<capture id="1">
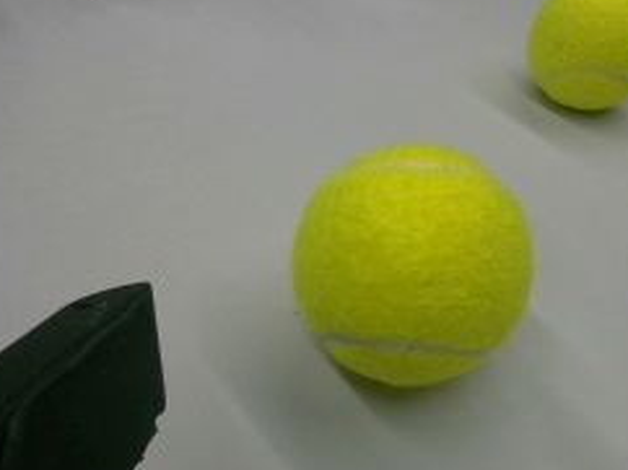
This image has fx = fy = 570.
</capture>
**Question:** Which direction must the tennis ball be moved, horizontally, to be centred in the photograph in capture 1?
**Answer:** Left

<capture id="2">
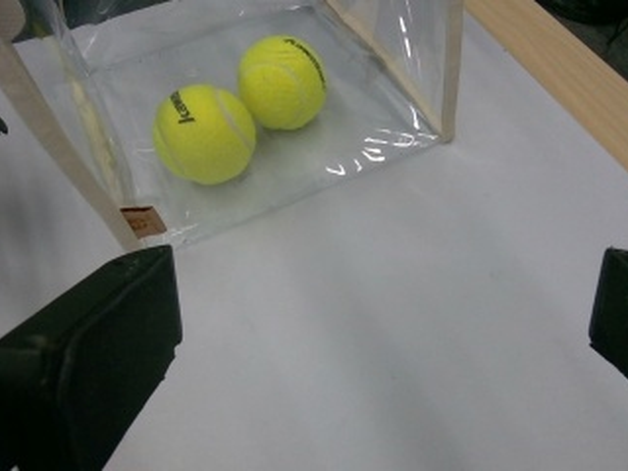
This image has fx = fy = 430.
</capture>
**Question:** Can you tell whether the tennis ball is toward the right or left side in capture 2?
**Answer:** Left

